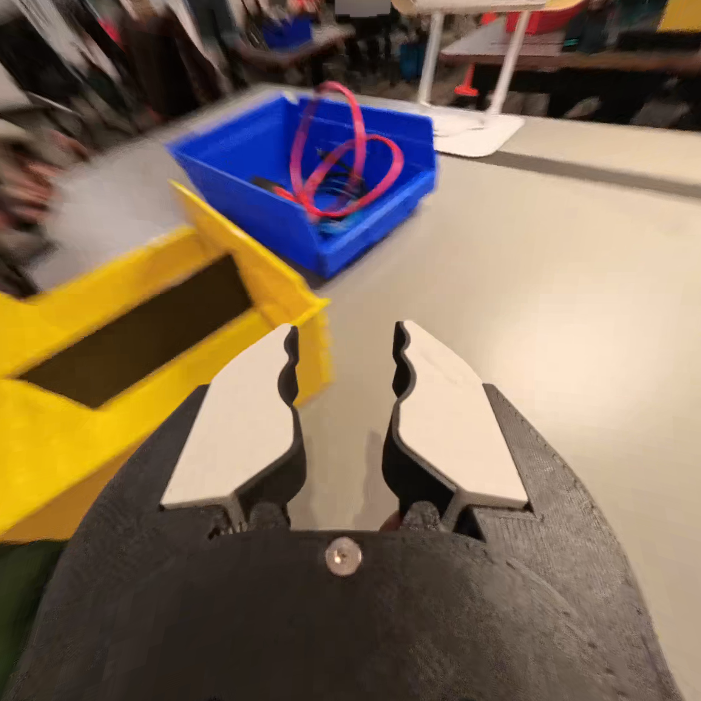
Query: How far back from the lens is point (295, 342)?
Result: 11.8 cm
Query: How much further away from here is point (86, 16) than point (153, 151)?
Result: 165.0 cm
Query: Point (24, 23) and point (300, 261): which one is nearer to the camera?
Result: point (300, 261)
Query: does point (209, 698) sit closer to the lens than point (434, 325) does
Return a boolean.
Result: true
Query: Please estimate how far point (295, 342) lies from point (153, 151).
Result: 84.2 cm
